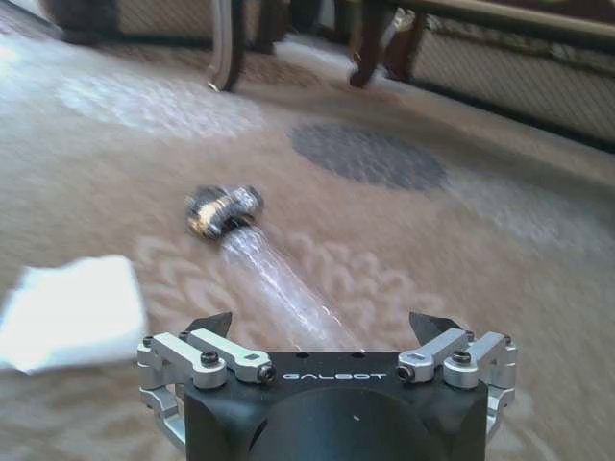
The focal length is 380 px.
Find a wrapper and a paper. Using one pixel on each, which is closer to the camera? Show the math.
Wrapper: at (223, 210), depth ≈ 45.8 cm
Paper: at (72, 307), depth ≈ 32.2 cm
Compare the depths: 32.2 < 45.8
Closer: paper
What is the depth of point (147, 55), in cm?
124.0
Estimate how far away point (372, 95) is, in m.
1.433
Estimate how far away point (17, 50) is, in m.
0.976
